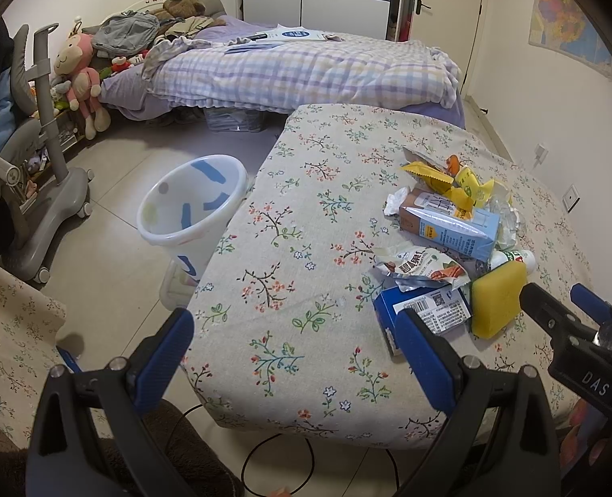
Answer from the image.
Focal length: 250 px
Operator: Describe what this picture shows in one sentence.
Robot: A bedroom with a table covered in a floral cloth, a pile of packaging and a yellow object on top of it, a white bin beside it, a bed behind, and dark gripper parts in the foreground.
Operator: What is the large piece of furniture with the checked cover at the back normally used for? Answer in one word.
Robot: Sleeping
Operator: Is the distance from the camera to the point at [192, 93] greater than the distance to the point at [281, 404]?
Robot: yes
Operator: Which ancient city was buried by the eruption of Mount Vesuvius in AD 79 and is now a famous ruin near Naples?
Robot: Pompeii
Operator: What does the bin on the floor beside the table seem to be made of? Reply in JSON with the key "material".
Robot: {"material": "plastic"}
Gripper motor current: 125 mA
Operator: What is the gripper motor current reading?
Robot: 125 mA
